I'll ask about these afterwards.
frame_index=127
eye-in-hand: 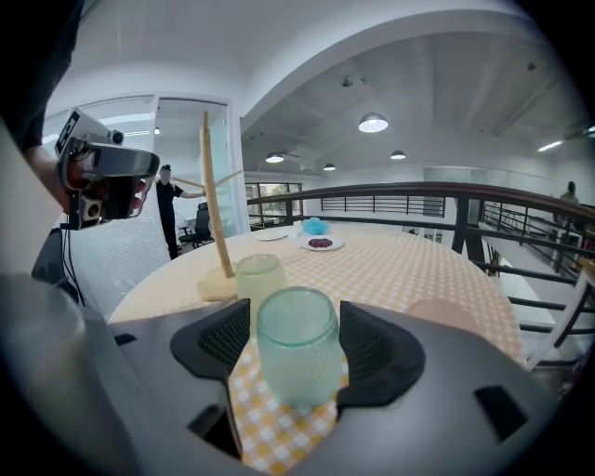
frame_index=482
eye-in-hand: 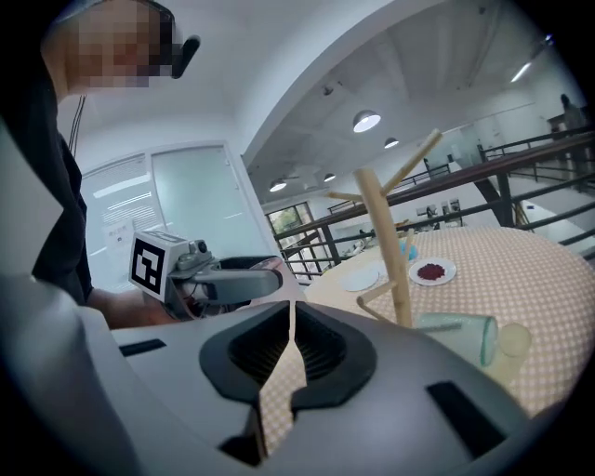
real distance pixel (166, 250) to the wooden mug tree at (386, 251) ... 0.23 m
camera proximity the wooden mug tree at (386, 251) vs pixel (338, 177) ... the wooden mug tree at (386, 251)
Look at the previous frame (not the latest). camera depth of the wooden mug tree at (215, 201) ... 0.26 m
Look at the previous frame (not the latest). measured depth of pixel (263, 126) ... 3.65 m
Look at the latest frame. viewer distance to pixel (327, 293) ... 0.53 m
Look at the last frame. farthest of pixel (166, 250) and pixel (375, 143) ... pixel (375, 143)
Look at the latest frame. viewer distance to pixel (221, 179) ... 1.50 m
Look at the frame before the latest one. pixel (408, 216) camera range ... 5.03 m
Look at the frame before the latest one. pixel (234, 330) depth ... 0.07 m
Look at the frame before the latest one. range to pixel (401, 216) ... 5.26 m
